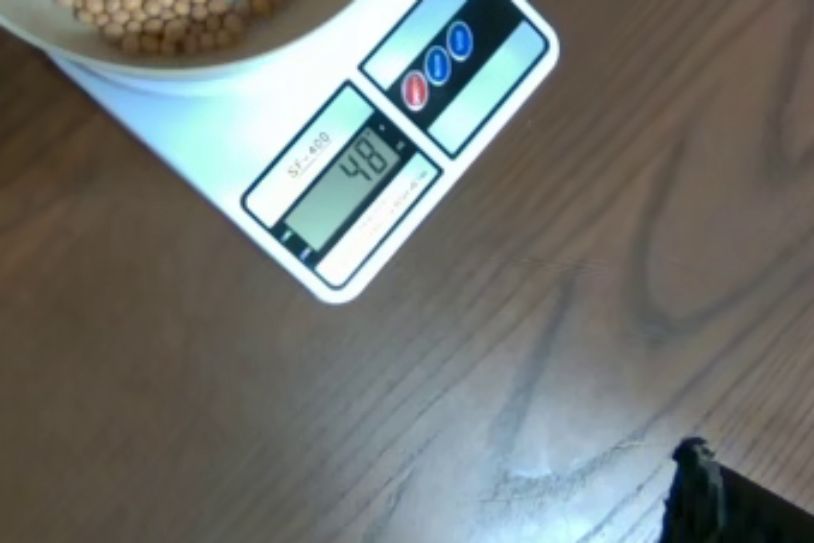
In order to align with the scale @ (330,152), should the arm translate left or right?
right
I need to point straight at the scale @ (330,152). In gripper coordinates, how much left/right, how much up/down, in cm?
1.0 right, 3.8 down
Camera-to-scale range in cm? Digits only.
31.5
